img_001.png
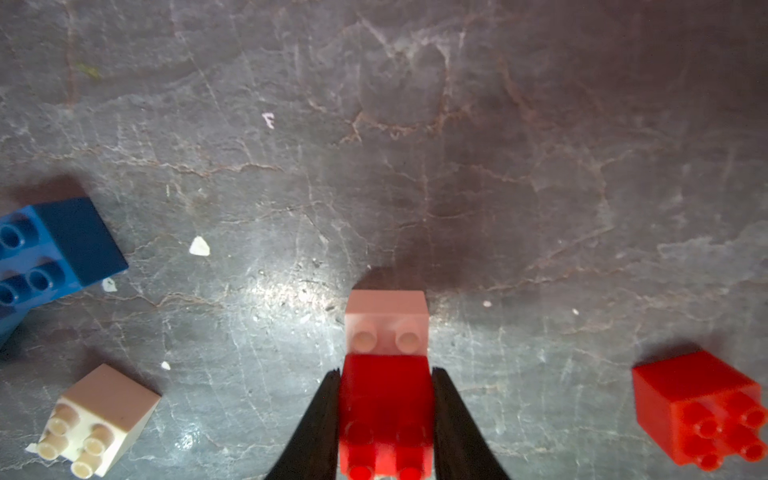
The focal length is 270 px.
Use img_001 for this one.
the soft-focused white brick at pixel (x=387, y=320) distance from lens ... 4.0 in
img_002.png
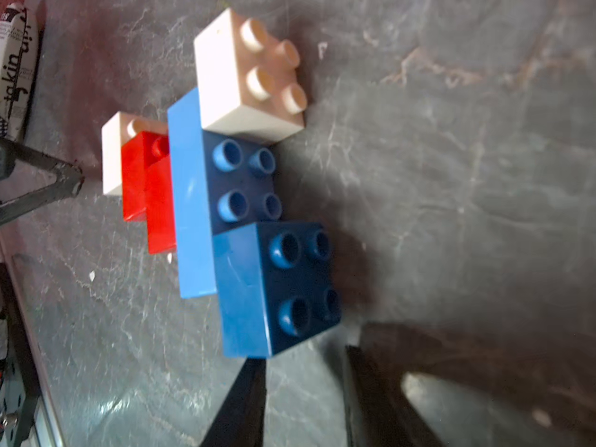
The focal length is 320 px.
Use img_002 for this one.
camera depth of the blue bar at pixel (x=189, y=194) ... 4.1 in
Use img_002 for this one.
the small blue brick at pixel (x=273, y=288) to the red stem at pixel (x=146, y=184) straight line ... 2.9 in
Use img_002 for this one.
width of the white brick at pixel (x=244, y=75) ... 1.4 in
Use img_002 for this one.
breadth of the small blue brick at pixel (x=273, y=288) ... 1.3 in
